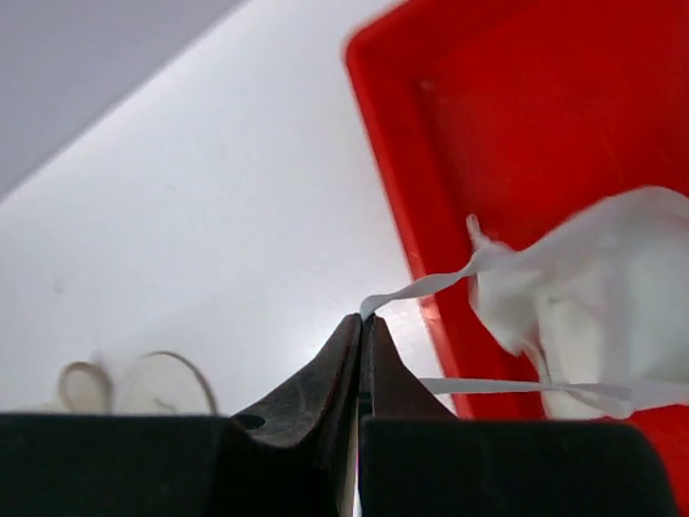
red tray position in the image: (542, 85)
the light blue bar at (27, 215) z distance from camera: not visible
